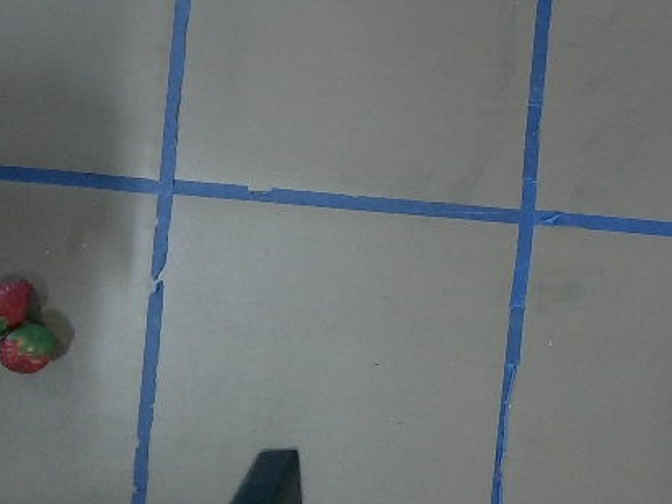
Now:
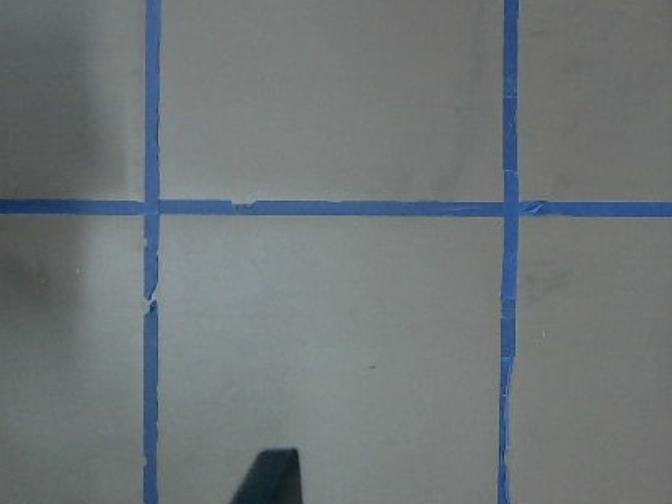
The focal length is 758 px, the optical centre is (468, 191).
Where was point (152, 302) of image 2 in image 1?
[158, 282]
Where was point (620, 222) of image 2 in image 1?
[634, 239]
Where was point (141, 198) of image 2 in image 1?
[155, 176]
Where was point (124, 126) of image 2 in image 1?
[145, 103]
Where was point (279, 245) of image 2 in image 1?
[292, 235]
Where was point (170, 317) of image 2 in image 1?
[175, 298]
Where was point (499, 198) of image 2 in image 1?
[517, 205]
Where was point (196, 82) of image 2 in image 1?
[222, 64]
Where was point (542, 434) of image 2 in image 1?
[540, 443]
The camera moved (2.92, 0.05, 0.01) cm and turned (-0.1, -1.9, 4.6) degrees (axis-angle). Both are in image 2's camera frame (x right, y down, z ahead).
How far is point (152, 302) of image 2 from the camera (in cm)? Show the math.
In image 1: (158, 282)
Lens distortion: small
Corrected for the turn = (158, 282) rotated by (0.1, 1.9, -4.6) degrees = (195, 303)
Disparity in x = 195 - 152 = 43 px
Pixels from centre = 195 - 468 = -273 px
Depth = (focal length * move right - pixels from centre * move ahead) / disparity = (758 * 2.92 - (-273) * 0.01) / 43 = (2213.36 - (-2.73)) / 43 = 2216.09 / 43 = 51.5 cm
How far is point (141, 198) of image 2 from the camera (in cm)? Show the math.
In image 1: (155, 176)
Lens distortion: small
Corrected for the turn = (155, 176) rotated by (0.1, 1.9, -4.6) degrees = (184, 199)
Disparity in x = 184 - 141 = 43 px
Pixels from centre = 184 - 468 = -284 px
Depth = (focal length * move right - pixels from centre * move ahead) / disparity = (758 * 2.92 - (-284) * 0.01) / 43 = (2213.36 - (-2.84)) / 43 = 2216.2 / 43 = 51.5 cm
